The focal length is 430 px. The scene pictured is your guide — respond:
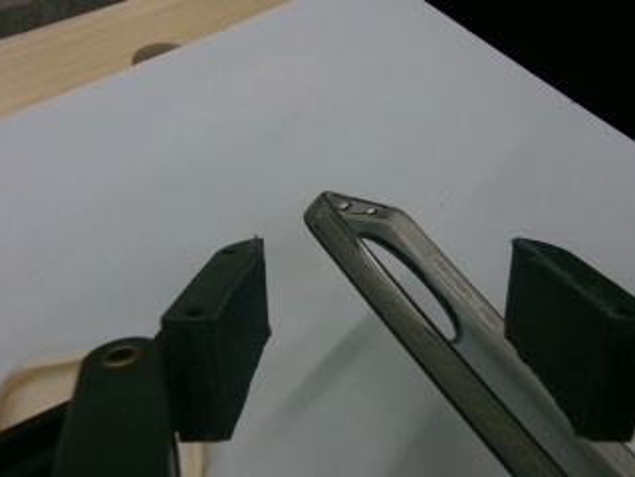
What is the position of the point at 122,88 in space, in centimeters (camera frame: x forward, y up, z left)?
(31.2, 10.5, 13.6)

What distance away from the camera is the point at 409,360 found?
23.7cm

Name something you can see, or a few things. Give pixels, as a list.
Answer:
- case (409, 299)

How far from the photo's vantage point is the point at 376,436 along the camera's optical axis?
21.4 cm

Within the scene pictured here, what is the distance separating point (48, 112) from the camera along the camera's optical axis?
0.957 ft

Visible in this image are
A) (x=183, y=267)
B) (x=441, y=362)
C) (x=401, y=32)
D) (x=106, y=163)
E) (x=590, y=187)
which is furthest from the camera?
(x=401, y=32)

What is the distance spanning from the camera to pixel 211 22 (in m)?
0.396

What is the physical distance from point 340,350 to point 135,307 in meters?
0.110

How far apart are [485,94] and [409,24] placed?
0.104m

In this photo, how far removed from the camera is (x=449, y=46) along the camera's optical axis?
15.59 inches

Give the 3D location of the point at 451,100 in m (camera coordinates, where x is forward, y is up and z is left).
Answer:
(0.357, 0.117, -0.114)

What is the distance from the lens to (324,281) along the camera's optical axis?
0.838 feet

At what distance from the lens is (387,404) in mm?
223

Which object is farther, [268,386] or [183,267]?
[183,267]

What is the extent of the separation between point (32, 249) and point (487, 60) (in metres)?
0.389

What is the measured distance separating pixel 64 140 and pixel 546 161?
0.348 m

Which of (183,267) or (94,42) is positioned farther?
(94,42)

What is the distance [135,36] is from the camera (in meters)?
0.372
